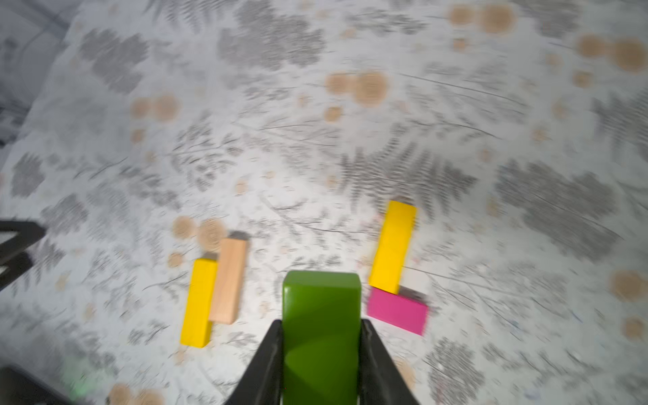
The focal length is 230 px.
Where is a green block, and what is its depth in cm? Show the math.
Location: (320, 321)
Opposite edges: (284, 337), (359, 339)
Size in pixels = √((359 - 284)² + (339 - 337)²) = 75 px
Actual size ≈ 2.8 cm
Distance from the camera = focal length · actual size / size in pixels = 230 · 2.8 / 75 = 8.6 cm
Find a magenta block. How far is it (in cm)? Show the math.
Location: (392, 308)
Opposite edges: (368, 301), (425, 320)
Size in pixels = √((425 - 368)² + (320 - 301)²) = 60 px
Actual size ≈ 6.1 cm
Distance from the camera = focal length · actual size / size in pixels = 230 · 6.1 / 60 = 23.4 cm
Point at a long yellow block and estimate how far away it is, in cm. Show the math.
Location: (401, 213)
Opposite edges: (378, 243), (406, 250)
Size in pixels = √((406 - 378)² + (250 - 243)²) = 29 px
Actual size ≈ 3.0 cm
Distance from the camera = focal length · actual size / size in pixels = 230 · 3.0 / 29 = 23.8 cm
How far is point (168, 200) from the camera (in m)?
0.302
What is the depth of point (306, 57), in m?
0.303
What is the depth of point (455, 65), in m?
0.278
